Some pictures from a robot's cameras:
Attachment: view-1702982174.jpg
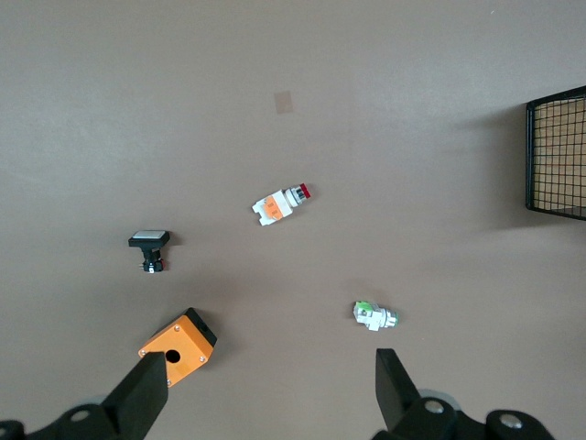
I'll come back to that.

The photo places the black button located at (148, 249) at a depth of 513 mm.
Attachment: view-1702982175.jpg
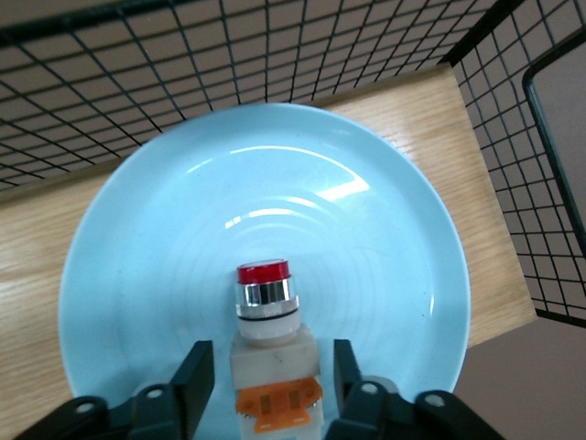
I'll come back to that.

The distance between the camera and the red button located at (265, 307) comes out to 170 mm.
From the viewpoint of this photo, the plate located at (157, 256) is 195 mm away.
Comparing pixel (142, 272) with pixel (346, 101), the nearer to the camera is pixel (142, 272).
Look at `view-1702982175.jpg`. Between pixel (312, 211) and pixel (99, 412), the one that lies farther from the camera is pixel (312, 211).
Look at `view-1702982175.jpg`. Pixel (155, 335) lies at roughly 192 mm from the camera.
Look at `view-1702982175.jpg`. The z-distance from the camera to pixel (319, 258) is 207 mm.
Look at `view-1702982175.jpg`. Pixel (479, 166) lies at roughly 269 mm from the camera.
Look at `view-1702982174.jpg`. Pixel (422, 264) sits 544 mm from the camera.
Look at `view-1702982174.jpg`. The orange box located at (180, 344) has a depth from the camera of 506 mm.
